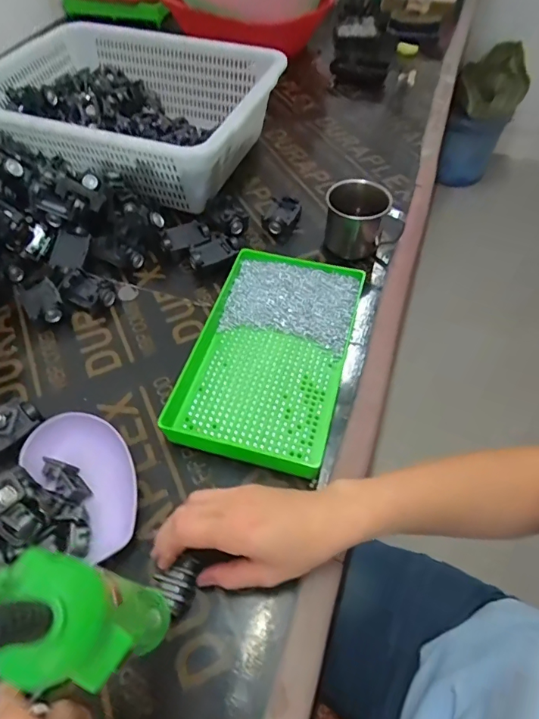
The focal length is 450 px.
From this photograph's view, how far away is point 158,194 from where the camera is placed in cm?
61.2

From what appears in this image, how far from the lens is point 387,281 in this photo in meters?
0.570

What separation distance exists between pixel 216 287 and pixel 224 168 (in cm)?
19.0

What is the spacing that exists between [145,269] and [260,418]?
11.00 inches

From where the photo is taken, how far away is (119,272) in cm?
56.4

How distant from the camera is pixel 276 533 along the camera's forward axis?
311 millimetres

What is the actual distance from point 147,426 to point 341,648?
0.297m

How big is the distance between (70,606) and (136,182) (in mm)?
583

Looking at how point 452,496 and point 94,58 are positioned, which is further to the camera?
point 94,58

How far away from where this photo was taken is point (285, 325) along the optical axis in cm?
49.0

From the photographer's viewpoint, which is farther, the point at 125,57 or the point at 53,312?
the point at 125,57

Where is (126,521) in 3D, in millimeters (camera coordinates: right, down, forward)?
(-119, 134, 372)

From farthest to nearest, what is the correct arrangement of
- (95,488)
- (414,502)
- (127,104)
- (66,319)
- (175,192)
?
(127,104) > (175,192) > (66,319) > (95,488) > (414,502)

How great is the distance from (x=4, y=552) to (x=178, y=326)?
271 millimetres

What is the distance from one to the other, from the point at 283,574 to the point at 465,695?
0.621 feet

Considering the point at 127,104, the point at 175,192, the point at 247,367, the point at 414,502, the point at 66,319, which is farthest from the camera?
the point at 127,104

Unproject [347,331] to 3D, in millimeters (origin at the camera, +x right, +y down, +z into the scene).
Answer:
(83, -29, 479)

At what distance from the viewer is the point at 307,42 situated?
3.039 ft

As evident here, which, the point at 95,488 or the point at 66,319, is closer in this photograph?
the point at 95,488

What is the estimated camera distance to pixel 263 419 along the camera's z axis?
16.94 inches

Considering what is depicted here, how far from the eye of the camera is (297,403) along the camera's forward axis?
17.29 inches

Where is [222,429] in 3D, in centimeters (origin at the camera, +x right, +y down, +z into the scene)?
(-4.4, 6.6, 42.5)

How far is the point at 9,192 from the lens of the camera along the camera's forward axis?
54.9 cm
